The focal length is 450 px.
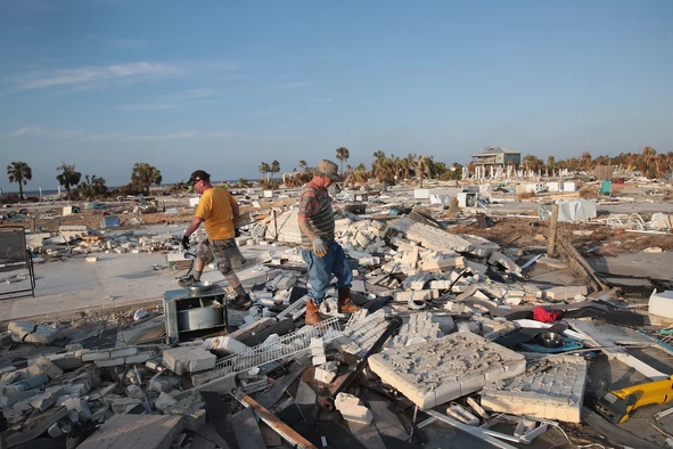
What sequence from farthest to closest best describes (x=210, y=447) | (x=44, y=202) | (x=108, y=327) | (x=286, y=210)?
(x=44, y=202) > (x=286, y=210) > (x=108, y=327) > (x=210, y=447)

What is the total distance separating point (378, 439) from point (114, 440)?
1764 mm

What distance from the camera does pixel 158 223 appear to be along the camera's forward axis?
1929 cm

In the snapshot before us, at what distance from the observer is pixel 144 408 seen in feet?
11.6

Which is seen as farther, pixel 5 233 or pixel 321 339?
pixel 5 233

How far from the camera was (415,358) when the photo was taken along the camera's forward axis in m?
4.00

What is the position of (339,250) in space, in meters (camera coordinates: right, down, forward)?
(0.04, 0.32, 5.50)

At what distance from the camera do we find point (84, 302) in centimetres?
677

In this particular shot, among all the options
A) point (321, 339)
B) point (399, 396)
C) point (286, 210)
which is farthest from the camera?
point (286, 210)

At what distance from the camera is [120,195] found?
4414cm

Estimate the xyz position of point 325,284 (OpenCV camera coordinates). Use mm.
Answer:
(-131, 694, 5198)

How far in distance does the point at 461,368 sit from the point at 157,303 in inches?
184

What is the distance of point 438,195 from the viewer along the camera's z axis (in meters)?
25.3

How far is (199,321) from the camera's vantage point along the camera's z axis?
4838mm

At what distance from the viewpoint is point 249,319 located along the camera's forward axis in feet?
18.7

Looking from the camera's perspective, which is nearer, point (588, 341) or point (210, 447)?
point (210, 447)

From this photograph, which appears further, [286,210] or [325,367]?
[286,210]

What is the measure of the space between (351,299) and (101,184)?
44973 millimetres

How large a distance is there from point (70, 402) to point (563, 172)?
56277 millimetres

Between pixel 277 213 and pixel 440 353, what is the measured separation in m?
10.3

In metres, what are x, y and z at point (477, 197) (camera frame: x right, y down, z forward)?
(7.43, -1.40, 23.44)

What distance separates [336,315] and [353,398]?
6.68ft

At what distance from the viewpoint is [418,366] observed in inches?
152
